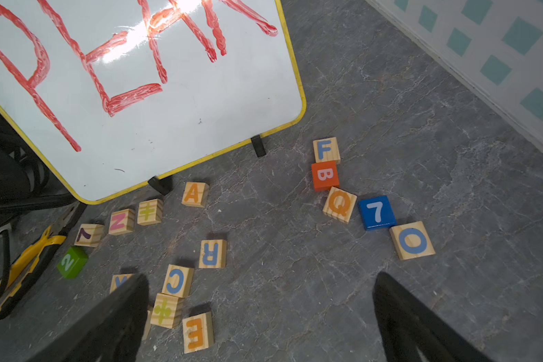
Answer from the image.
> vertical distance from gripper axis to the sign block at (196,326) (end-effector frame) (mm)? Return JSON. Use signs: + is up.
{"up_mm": -178}
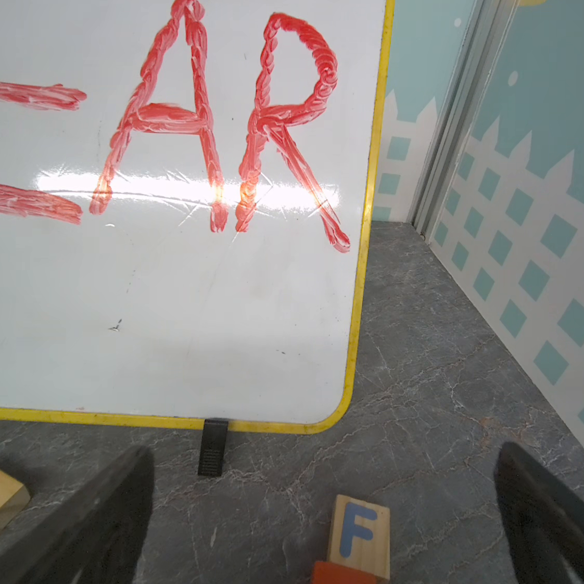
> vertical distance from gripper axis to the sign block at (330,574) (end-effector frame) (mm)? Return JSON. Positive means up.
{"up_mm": -102}
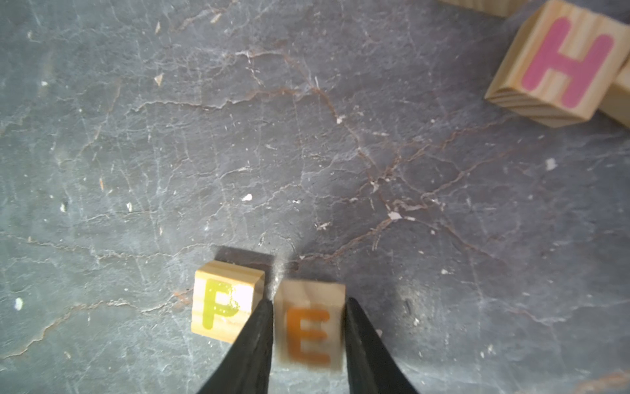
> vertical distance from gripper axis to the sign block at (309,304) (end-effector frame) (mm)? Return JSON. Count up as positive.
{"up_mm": 4}
